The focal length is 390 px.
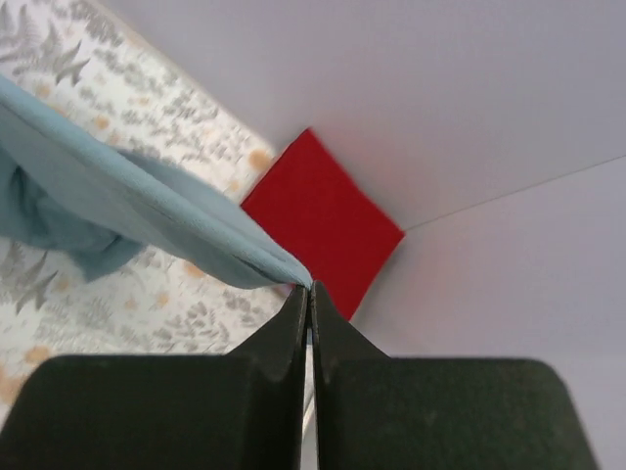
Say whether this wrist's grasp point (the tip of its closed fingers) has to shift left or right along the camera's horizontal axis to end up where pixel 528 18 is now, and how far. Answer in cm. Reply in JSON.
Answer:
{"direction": "right", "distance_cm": 20.8}

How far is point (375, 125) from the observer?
54.7cm

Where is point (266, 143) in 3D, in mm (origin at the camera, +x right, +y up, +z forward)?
(-79, 163, 652)

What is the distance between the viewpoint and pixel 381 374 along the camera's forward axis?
33mm

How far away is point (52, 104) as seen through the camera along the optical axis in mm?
496

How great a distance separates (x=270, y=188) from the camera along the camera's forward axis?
1.821 ft

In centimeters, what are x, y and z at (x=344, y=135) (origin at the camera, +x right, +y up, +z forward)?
(4.8, 15.8, 58.8)

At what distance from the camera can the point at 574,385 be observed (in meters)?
0.339

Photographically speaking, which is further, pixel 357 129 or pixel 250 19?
pixel 357 129

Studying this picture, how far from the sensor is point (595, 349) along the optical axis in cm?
34.2

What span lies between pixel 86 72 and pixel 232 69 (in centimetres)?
20.0

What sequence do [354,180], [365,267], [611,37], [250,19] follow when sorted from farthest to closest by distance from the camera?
[354,180] → [365,267] → [250,19] → [611,37]

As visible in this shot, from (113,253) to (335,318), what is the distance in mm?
459

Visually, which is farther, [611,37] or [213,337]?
[213,337]

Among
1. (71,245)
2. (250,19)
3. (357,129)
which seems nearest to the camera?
(71,245)

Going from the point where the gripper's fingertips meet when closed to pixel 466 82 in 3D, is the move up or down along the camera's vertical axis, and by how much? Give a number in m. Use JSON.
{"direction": "up", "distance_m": 0.200}

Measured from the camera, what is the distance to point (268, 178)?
0.559 m

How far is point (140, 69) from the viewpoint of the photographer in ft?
1.861

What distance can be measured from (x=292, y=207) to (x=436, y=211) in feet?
0.797

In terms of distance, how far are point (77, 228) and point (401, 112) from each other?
0.429 metres

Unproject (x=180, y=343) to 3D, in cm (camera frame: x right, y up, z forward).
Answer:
(-17.7, -13.8, 51.1)

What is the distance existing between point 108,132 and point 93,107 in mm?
40

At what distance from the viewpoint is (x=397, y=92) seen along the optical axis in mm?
489

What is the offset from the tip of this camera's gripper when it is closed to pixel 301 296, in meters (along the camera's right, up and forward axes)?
(-0.002, 0.001, -0.026)

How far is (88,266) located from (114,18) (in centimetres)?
37.5

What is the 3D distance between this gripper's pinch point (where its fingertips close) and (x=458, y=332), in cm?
38.6

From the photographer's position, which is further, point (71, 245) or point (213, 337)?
point (213, 337)
